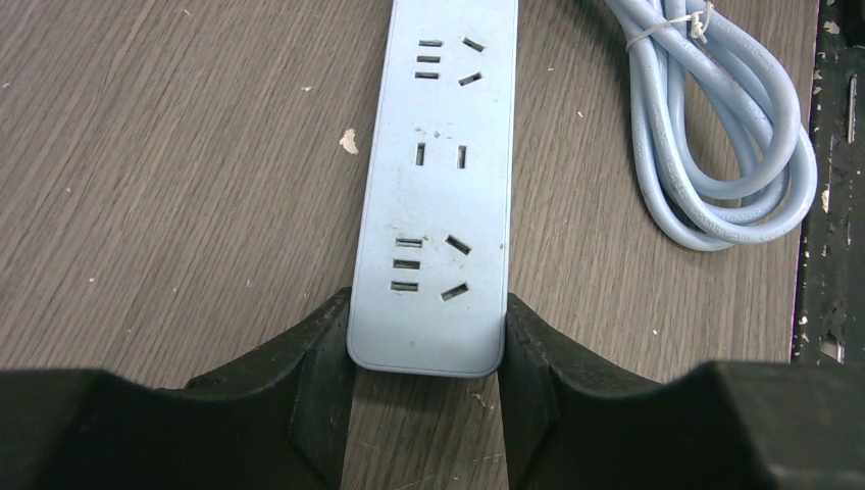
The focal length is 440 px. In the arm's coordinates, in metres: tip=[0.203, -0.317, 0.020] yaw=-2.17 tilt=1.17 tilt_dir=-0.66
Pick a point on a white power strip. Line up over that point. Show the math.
White power strip: at (430, 273)
Going straight down, the gripper lands at: (425, 300)
Gap right in the image ≈ -0.001 m
Gap up in the image ≈ 0.003 m
Image right, in the arm's axes = (cos(yaw), sin(yaw)) = (cos(-2.17), sin(-2.17)) = (-0.564, -0.826)
Image up, in the arm's axes = (-sin(yaw), cos(yaw)) = (0.826, -0.564)
Move = gap right × image right + gap up × image up = -0.001 × (-0.564, -0.826) + 0.003 × (0.826, -0.564) = (0.003, -0.001) m
New position = tip + move = (0.203, -0.317) + (0.003, -0.001) = (0.206, -0.318) m
Length of the move = √(0.003² + (-0.001)²) = 0.003 m
Lined up to begin with (within 0.02 m)? 0.003 < 0.02, so yes
